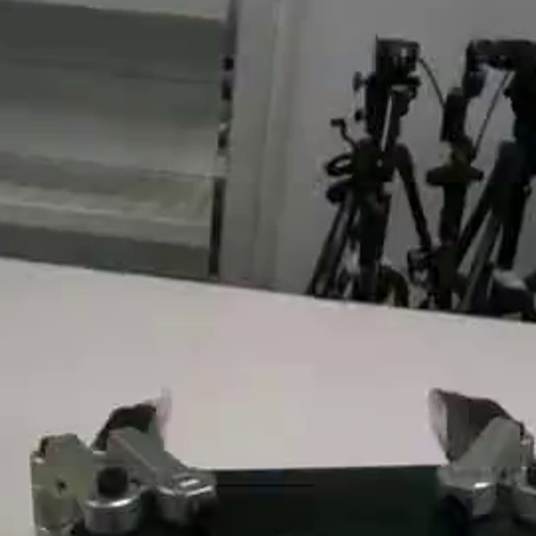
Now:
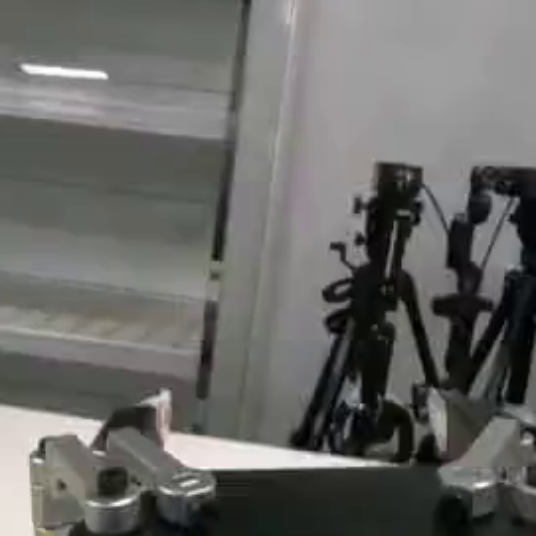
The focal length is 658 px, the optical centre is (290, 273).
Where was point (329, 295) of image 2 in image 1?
[330, 169]
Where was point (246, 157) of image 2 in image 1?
[248, 37]
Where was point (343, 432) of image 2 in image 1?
[344, 295]
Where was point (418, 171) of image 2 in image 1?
[415, 46]
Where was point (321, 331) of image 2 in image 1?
[323, 201]
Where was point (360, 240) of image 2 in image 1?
[360, 116]
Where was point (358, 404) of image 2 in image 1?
[357, 269]
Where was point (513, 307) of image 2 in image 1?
[504, 178]
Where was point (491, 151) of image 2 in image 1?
[498, 22]
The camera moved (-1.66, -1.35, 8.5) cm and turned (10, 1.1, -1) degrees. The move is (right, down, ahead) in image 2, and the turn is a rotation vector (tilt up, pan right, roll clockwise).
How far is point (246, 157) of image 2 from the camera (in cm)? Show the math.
Match in image 1: (248, 37)
Lens distortion: small
With the camera's turn undone = (248, 37) rotated by (-10, -1.1, 1) degrees = (240, 159)
Parallax in x = 240 - 246 = -6 px, too small to triangulate
Depth by eye ~ 87.1 cm
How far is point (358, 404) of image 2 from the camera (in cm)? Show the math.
Match in image 1: (357, 269)
Lens distortion: small
With the camera's turn undone = (357, 269) rotated by (-10, -1.1, 1) degrees = (344, 386)
Parallax in y = 386 - 404 = -18 px
Pixels from centre = 386 - 273 = 113 px
Depth = (focal length * move down - pixels from centre * move ahead) / parallax = (658 * (-1.35) - 113 * 8.5) / (-18) = (-888.3 - 960.5) / (-18) = -1848.8 / (-18) = 102.7 cm
